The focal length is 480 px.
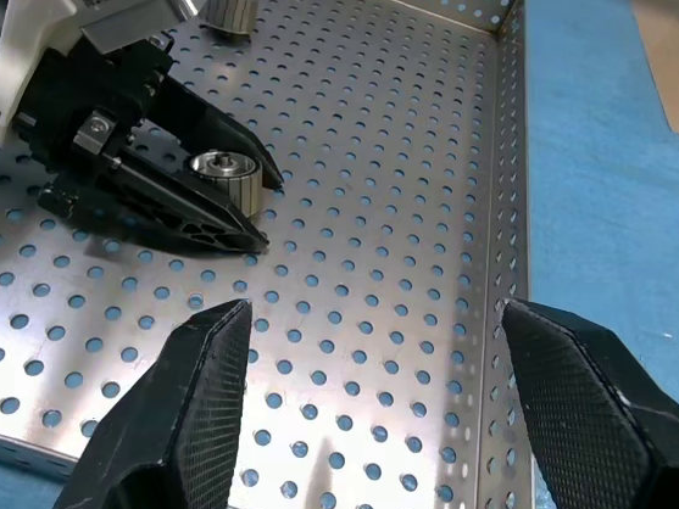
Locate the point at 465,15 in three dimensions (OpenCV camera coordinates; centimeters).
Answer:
(9.9, -19.0, 38.1)

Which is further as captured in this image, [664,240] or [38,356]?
[664,240]

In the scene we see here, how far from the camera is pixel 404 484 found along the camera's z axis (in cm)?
17.3

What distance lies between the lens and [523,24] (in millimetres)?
331

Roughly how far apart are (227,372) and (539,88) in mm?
354

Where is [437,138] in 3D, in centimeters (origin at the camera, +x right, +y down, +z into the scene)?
(5.9, -7.1, 29.3)

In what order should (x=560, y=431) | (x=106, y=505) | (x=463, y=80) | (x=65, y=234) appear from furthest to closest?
1. (x=463, y=80)
2. (x=65, y=234)
3. (x=560, y=431)
4. (x=106, y=505)

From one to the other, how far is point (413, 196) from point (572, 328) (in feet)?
0.603

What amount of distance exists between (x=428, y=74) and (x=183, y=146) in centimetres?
18.5

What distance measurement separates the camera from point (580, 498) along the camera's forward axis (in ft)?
0.234

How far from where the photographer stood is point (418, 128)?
0.295 metres

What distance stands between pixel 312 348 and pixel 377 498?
0.199 ft

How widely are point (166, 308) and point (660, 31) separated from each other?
1.731ft

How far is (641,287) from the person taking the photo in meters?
0.265

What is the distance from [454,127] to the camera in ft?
1.006

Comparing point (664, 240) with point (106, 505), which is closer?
point (106, 505)

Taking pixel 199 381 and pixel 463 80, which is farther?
pixel 463 80

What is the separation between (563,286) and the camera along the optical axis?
0.824 feet

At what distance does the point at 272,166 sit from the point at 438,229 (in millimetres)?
92

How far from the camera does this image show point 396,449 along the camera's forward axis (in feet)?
0.588

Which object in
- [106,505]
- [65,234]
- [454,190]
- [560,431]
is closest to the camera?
[106,505]

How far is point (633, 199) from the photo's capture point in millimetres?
311

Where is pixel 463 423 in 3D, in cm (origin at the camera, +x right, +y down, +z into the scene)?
(5.0, 6.8, 19.2)
